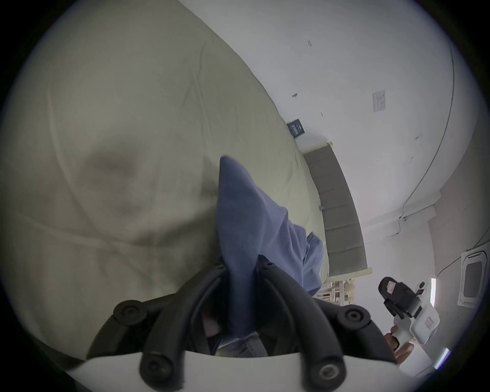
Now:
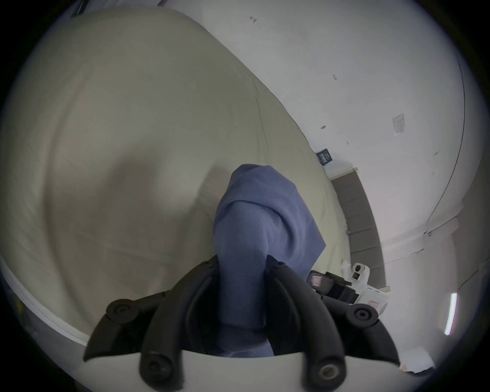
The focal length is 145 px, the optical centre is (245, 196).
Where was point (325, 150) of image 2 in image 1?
[297, 121]
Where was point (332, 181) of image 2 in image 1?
[304, 155]
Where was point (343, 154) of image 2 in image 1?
[317, 127]
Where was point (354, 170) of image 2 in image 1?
[328, 144]
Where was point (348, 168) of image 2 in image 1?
[322, 142]
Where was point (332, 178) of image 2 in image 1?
[305, 152]
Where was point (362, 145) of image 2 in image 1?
[337, 118]
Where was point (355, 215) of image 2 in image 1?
[330, 191]
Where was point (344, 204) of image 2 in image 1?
[317, 179]
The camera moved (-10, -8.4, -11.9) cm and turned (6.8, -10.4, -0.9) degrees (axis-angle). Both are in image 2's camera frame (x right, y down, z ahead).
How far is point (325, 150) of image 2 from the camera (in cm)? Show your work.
In image 1: (297, 121)
Lens distortion: too large to triangulate
Depth by eye ~ 120.0 cm
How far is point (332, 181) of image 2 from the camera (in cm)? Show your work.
In image 1: (304, 155)
Lens distortion: too large to triangulate
Depth by eye ~ 134.8 cm
